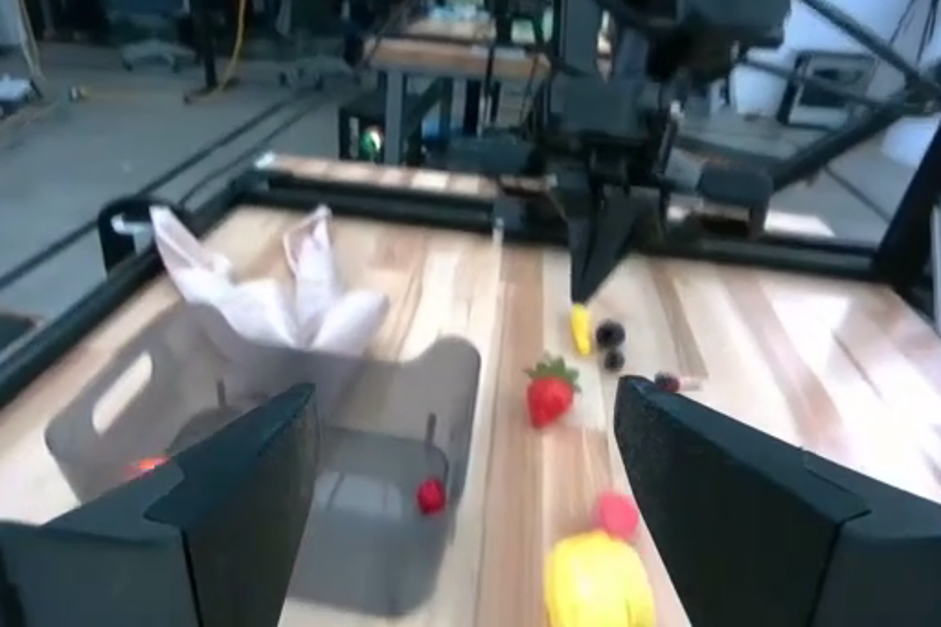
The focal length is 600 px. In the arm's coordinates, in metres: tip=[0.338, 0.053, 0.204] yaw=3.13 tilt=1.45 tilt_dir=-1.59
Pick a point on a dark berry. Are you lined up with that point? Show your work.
Dark berry: pixel (611, 331)
Going straight down, the gripper lands: below the picture
Gap right in the picture ≈ 0.167 m
Gap up in the picture ≈ 0.337 m
Picture right, in the arm's axes = (cos(yaw), sin(yaw)) = (cos(3.13), sin(3.13)) = (-1.000, 0.012)
Picture up, in the arm's axes = (-sin(yaw), cos(yaw)) = (-0.012, -1.000)
Move = gap right × picture right + gap up × picture up = 0.167 × (-1.000, 0.012) + 0.337 × (-0.012, -1.000) = (-0.171, -0.335) m
Target = tip + move = (0.338, 0.053) + (-0.171, -0.335) = (0.167, -0.282) m
Length of the move = √((-0.171)² + (-0.335)²) = 0.376 m
Lined up (within 0.02 m)? 0.376 ≥ 0.02, so no
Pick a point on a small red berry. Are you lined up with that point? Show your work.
Small red berry: pixel (430, 491)
Going straight down, the gripper lands: below the picture
Gap right in the picture ≈ 0.013 m
Gap up in the picture ≈ 0.158 m
Picture right, in the arm's axes = (cos(yaw), sin(yaw)) = (cos(3.13), sin(3.13)) = (-1.000, 0.012)
Picture up, in the arm's axes = (-sin(yaw), cos(yaw)) = (-0.012, -1.000)
Move = gap right × picture right + gap up × picture up = 0.013 × (-1.000, 0.012) + 0.158 × (-0.012, -1.000) = (-0.015, -0.158) m
Target = tip + move = (0.338, 0.053) + (-0.015, -0.158) = (0.323, -0.105) m
Length of the move = √((-0.015)² + (-0.158)²) = 0.159 m
Lined up (within 0.02 m)? 0.159 ≥ 0.02, so no
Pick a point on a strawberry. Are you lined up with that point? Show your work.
Strawberry: pixel (554, 388)
Going straight down, the gripper lands: below the picture
Gap right in the picture ≈ 0.099 m
Gap up in the picture ≈ 0.246 m
Picture right, in the arm's axes = (cos(yaw), sin(yaw)) = (cos(3.13), sin(3.13)) = (-1.000, 0.012)
Picture up, in the arm's axes = (-sin(yaw), cos(yaw)) = (-0.012, -1.000)
Move = gap right × picture right + gap up × picture up = 0.099 × (-1.000, 0.012) + 0.246 × (-0.012, -1.000) = (-0.102, -0.245) m
Target = tip + move = (0.338, 0.053) + (-0.102, -0.245) = (0.236, -0.192) m
Length of the move = √((-0.102)² + (-0.245)²) = 0.265 m
Lined up (within 0.02 m)? 0.265 ≥ 0.02, so no
